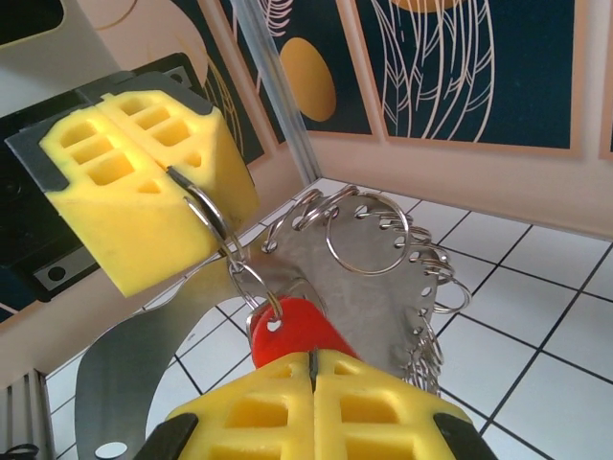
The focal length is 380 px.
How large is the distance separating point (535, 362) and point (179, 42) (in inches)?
30.78

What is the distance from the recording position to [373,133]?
74.6 cm

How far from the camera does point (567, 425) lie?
1.124 ft

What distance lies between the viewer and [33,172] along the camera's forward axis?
0.096 m

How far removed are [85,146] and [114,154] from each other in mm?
11

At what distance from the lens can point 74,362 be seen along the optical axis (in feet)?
2.239

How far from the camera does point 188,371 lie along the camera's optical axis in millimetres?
567

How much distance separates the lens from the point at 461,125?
1.926 ft

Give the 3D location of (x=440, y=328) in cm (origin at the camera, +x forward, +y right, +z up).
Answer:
(47.4, 16.8, -11.8)

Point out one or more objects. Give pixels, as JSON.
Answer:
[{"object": "tiny red-headed silver key", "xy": [292, 330]}]

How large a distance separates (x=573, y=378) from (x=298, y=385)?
16.48 inches

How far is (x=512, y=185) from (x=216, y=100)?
0.594 m

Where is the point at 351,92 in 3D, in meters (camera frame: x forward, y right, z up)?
(0.722, 0.088, 0.271)

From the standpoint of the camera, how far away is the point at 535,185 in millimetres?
550

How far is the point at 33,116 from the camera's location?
0.417ft

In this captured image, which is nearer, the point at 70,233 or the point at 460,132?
the point at 70,233

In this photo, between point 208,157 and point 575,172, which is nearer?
point 208,157

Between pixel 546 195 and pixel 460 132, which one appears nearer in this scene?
pixel 546 195
